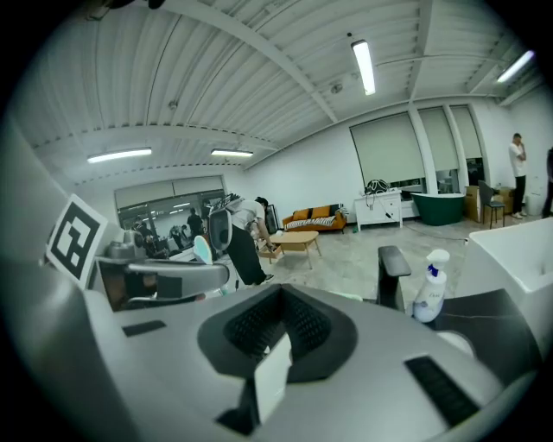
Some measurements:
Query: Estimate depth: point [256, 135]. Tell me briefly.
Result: In camera coordinates, point [256, 135] has a depth of 307 centimetres.
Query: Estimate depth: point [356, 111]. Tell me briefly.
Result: In camera coordinates, point [356, 111] has a depth of 231 centimetres.
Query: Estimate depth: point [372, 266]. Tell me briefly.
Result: In camera coordinates, point [372, 266] has a depth of 147 centimetres.
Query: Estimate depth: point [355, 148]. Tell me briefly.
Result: In camera coordinates, point [355, 148] has a depth of 285 centimetres.
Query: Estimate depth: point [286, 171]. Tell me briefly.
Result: In camera coordinates, point [286, 171] has a depth of 416 centimetres.
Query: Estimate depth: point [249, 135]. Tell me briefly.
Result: In camera coordinates, point [249, 135] has a depth of 294 centimetres.
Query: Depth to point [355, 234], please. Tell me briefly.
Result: Point [355, 234] lies at roughly 266 centimetres from the camera.
